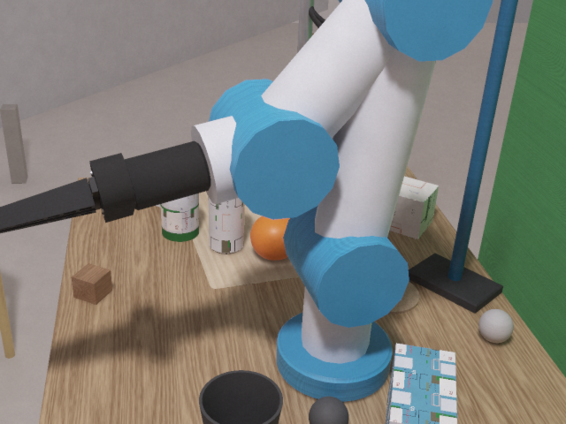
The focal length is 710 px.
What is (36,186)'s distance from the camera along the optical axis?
2.978 metres

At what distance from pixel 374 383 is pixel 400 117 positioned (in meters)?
0.314

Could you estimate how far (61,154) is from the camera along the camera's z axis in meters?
3.265

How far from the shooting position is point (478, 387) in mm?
839

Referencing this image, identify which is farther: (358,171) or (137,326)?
(137,326)

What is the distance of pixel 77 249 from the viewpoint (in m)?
1.057

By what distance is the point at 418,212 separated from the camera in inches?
43.52

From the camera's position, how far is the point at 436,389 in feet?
2.357

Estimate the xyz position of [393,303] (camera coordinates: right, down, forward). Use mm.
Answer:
(119, 99, 768)

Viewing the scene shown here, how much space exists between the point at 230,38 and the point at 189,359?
4.252 metres

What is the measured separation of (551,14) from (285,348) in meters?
0.764

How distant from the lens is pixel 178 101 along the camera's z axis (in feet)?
12.861

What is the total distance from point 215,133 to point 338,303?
221 mm

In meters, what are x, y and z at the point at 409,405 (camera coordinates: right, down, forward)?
(0.123, 0.189, 0.696)

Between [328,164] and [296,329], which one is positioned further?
[296,329]

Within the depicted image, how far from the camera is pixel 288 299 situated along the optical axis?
974 mm

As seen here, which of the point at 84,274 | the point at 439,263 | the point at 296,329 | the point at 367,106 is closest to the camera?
the point at 367,106
